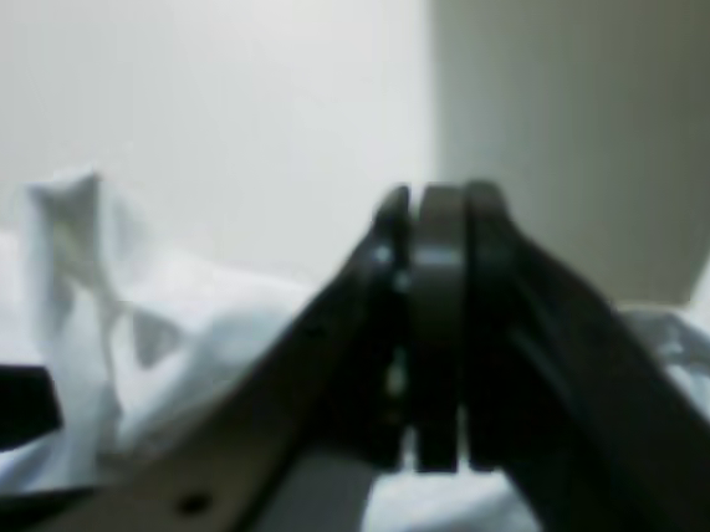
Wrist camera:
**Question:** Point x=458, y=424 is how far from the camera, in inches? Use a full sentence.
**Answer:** Relative to the camera, point x=458, y=424 sits at a depth of 3.9 inches.

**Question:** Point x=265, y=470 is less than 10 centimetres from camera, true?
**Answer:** yes

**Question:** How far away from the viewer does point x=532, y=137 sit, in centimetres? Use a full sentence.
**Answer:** Looking through the camera, point x=532, y=137 is about 29.7 centimetres away.

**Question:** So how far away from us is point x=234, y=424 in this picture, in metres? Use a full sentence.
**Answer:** The camera is separated from point x=234, y=424 by 0.072 metres.

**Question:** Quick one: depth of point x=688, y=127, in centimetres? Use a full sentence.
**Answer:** Seen from the camera, point x=688, y=127 lies at a depth of 27.6 centimetres.

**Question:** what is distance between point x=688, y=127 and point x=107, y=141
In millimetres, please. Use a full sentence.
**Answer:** The distance separating point x=688, y=127 and point x=107, y=141 is roughly 289 millimetres.

